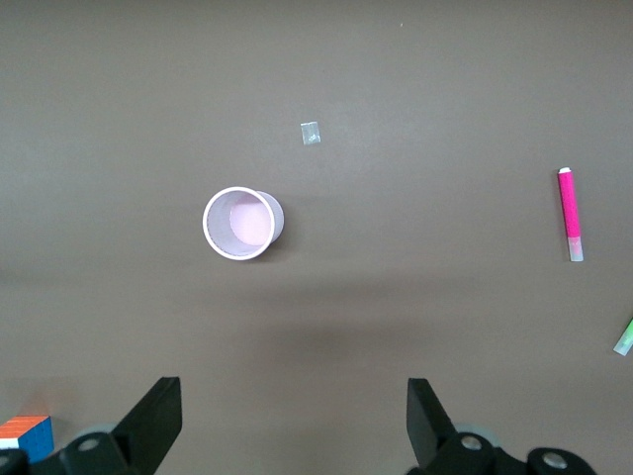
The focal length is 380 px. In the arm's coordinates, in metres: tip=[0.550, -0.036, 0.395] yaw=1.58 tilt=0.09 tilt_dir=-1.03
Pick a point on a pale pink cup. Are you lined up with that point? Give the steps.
Pale pink cup: at (240, 223)
Going straight down, the gripper lands at: (334, 247)
Offset right in the image ≈ -0.131 m
Offset up in the image ≈ 0.039 m
Image right, in the arm's axes = (cos(yaw), sin(yaw)) = (cos(1.58), sin(1.58)) = (-0.009, 1.000)
Image up, in the arm's axes = (-sin(yaw), cos(yaw)) = (-1.000, -0.009)
Move = offset right * image right + offset up * image up = -0.131 * (-0.009, 1.000) + 0.039 * (-1.000, -0.009) = (-0.038, -0.131) m
New position = tip + move = (0.550, -0.036) + (-0.038, -0.131) = (0.512, -0.167) m
Length of the move = sqrt((-0.038)^2 + (-0.131)^2) = 0.136 m
Lined up (within 0.02 m)? 0.136 >= 0.02, so no
